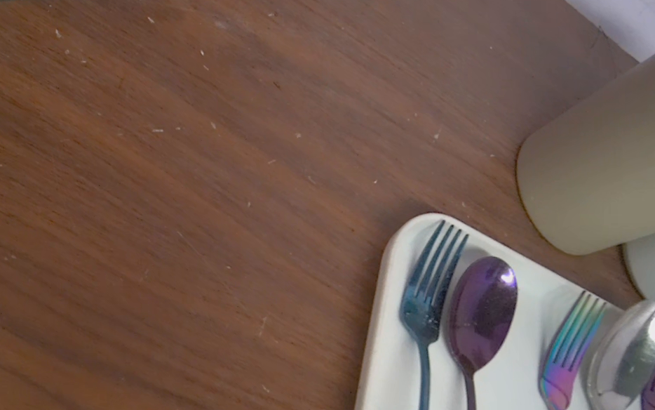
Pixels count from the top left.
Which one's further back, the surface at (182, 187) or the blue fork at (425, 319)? the blue fork at (425, 319)
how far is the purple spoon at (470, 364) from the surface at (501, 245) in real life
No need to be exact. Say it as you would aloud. seven centimetres
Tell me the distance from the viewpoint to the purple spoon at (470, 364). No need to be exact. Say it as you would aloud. twenty-seven centimetres
